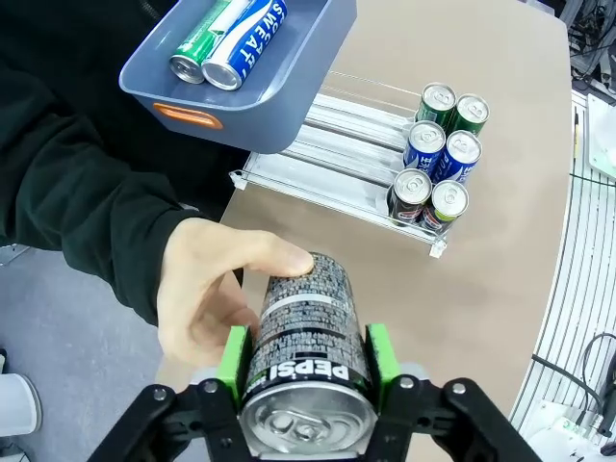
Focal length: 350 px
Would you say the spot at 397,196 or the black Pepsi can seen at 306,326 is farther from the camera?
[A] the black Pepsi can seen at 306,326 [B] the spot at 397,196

[B]

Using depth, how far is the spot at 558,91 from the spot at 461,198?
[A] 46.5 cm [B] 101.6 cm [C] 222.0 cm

[A]

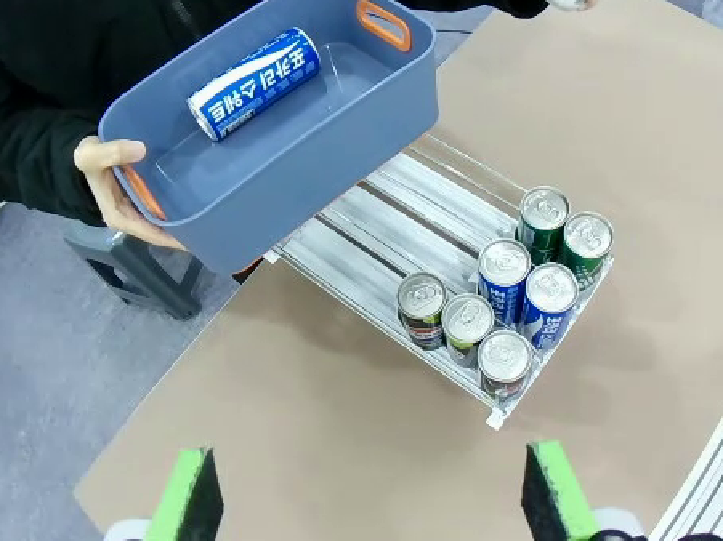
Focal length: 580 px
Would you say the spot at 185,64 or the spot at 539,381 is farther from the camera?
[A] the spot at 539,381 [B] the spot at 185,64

[A]

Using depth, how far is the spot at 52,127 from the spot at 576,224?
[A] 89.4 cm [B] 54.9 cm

[B]

